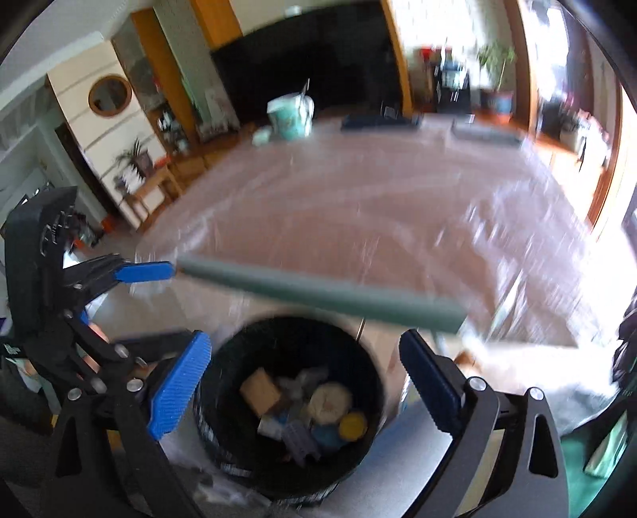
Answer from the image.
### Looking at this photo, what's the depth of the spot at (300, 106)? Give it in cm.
43.4

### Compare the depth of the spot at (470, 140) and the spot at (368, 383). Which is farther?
spot at (470, 140)

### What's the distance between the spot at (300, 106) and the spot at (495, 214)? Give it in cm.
42.3

